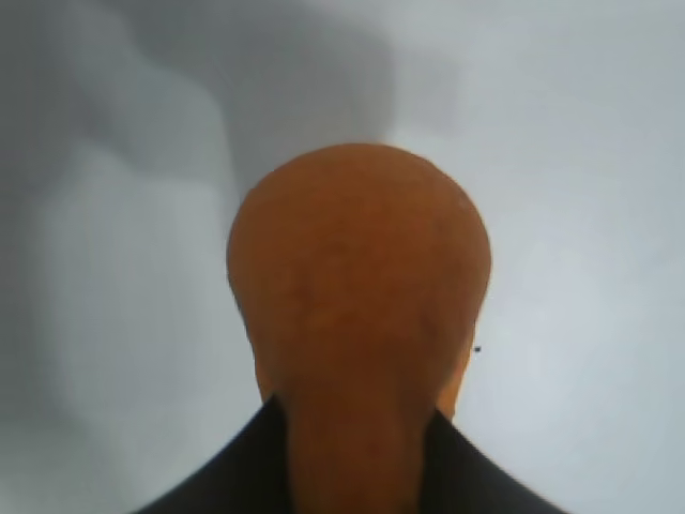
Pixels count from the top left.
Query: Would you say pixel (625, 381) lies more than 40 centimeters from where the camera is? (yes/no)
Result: no
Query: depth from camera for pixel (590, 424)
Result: 29.4 centimeters
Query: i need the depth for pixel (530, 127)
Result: 28.1 centimeters
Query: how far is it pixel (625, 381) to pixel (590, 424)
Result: 2.9 centimeters
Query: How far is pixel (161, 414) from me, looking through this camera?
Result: 31.1 centimeters
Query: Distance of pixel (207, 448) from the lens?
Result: 30.7 centimeters
